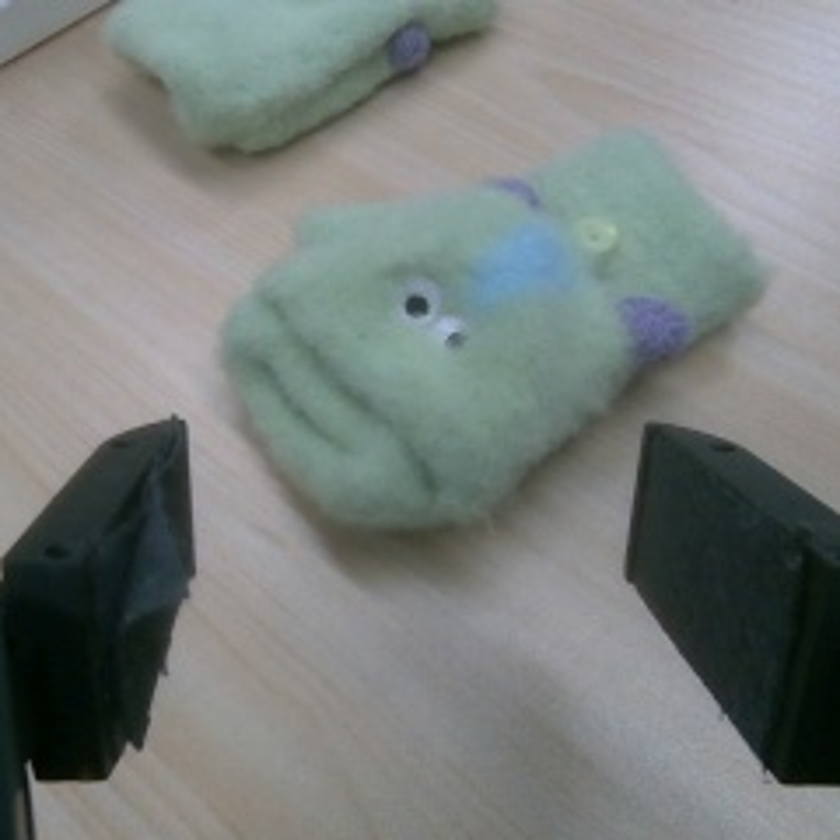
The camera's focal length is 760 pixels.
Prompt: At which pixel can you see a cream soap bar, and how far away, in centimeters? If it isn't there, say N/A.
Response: N/A

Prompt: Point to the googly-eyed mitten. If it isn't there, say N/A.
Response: (488, 344)

